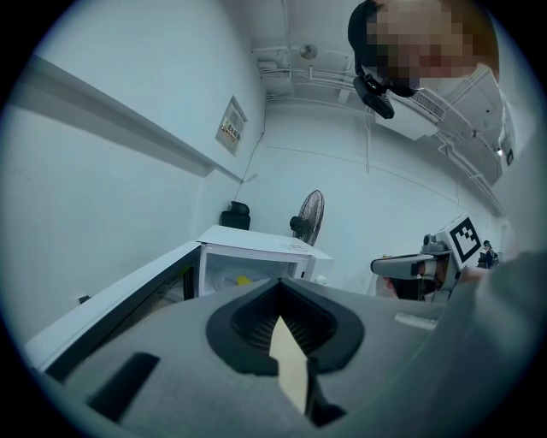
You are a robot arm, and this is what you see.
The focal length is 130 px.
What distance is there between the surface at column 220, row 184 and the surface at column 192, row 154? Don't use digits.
forty-five centimetres

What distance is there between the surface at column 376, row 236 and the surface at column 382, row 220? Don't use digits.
twenty-six centimetres

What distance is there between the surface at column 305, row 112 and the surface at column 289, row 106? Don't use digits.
thirty centimetres

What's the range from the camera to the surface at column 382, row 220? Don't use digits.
one hundred sixty-two centimetres

